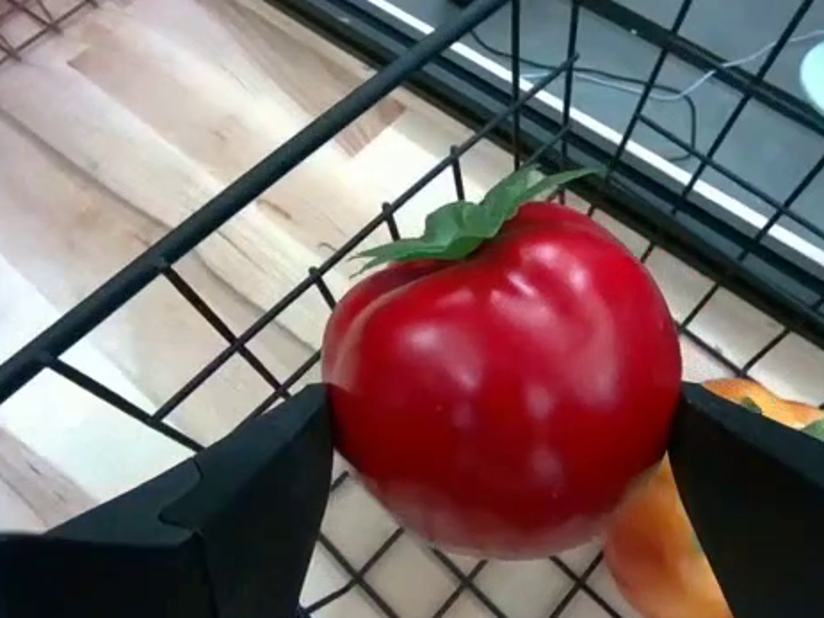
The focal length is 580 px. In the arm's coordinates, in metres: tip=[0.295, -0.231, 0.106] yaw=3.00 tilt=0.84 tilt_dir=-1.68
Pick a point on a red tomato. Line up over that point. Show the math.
Red tomato: pixel (504, 349)
Spot straight below the gripper: (515, 415)
Offset right in the image ≈ -0.002 m
Offset up in the image ≈ 0.002 m
Image right, in the arm's axes = (cos(yaw), sin(yaw)) = (cos(3.00), sin(3.00)) = (-0.990, 0.141)
Image up, in the arm's axes = (-sin(yaw), cos(yaw)) = (-0.141, -0.990)
Move = offset right × image right + offset up × image up = -0.002 × (-0.990, 0.141) + 0.002 × (-0.141, -0.990) = (0.002, -0.002) m
Goal = tip + move = (0.295, -0.231) + (0.002, -0.002) = (0.297, -0.233) m
Distance to move = √(0.002² + (-0.002)²) = 0.003 m
Lined up already (within 0.02 m)? 0.003 < 0.02, so yes
